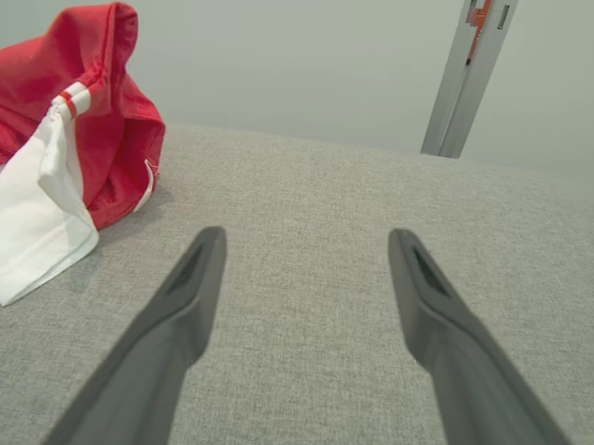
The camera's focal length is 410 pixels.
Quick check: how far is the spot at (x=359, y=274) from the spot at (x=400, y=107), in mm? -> 528
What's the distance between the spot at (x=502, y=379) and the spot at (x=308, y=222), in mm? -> 239
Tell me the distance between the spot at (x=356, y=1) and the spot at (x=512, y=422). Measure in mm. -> 681
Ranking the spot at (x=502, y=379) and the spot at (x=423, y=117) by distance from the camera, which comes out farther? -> spot at (x=423, y=117)
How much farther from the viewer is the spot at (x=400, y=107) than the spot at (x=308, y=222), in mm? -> 411
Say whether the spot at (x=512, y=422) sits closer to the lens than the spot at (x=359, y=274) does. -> Yes.
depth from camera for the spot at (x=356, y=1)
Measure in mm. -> 628
